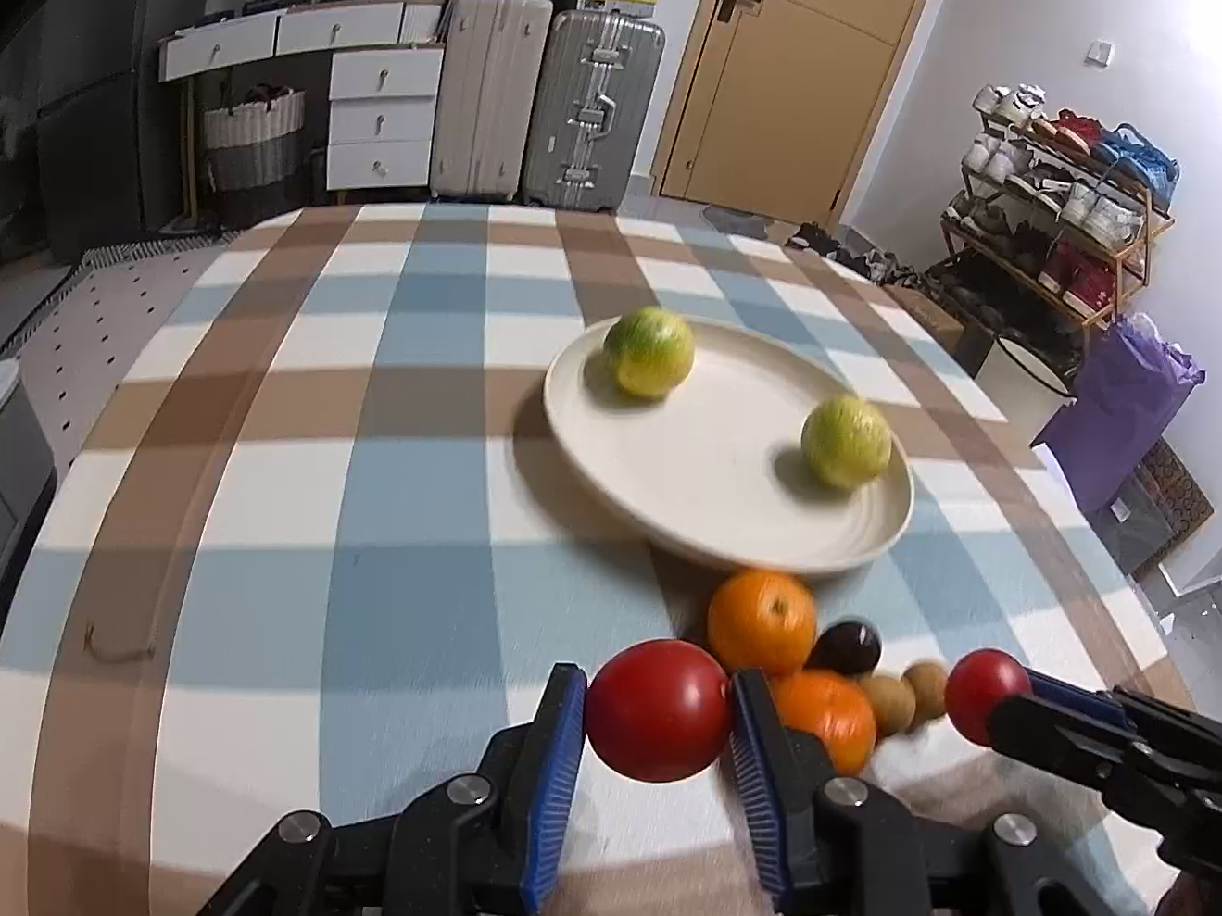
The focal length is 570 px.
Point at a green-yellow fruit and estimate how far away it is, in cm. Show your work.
Pixel: (650, 345)
Edge pixels: (636, 311), (668, 393)
Span in pixels = √((668 − 636)² + (393 − 311)²) = 88 px
Real span ≈ 4.6 cm
Depth = focal length × real span / span in pixels = 570 × 4.6 / 88 = 29.8 cm
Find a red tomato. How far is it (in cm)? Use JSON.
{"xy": [655, 705], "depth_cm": 10.9}
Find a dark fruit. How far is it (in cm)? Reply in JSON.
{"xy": [846, 650], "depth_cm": 21.0}
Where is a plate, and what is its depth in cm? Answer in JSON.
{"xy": [707, 466], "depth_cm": 28.5}
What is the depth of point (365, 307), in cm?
32.0
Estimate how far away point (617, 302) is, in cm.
39.4
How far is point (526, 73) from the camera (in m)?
1.25
